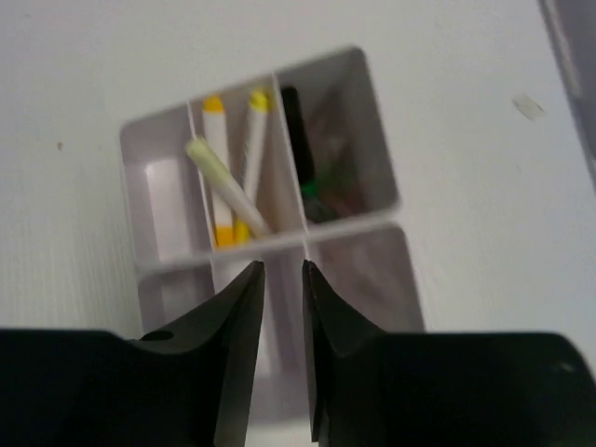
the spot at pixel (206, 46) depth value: 32.1 centimetres
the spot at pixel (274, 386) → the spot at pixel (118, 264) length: 15.5 centimetres
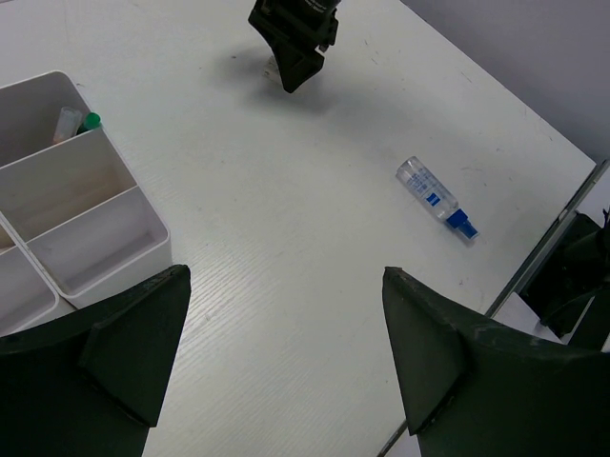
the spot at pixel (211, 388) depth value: 34.0 centimetres
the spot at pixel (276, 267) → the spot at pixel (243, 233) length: 5.3 centimetres
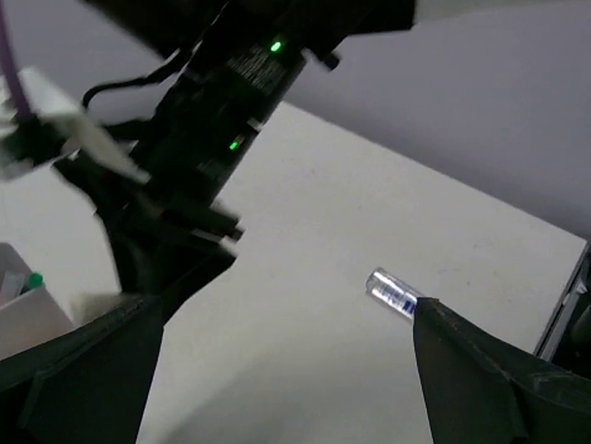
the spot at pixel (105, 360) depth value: 10.7 centimetres
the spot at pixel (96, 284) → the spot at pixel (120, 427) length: 48.5 centimetres
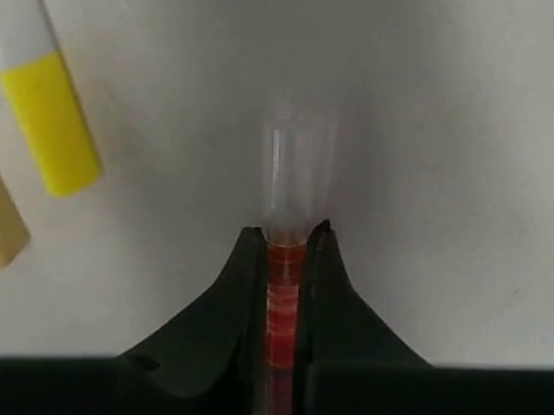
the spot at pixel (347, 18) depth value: 12.1 centimetres
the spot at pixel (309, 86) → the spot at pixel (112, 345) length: 9.6 centimetres
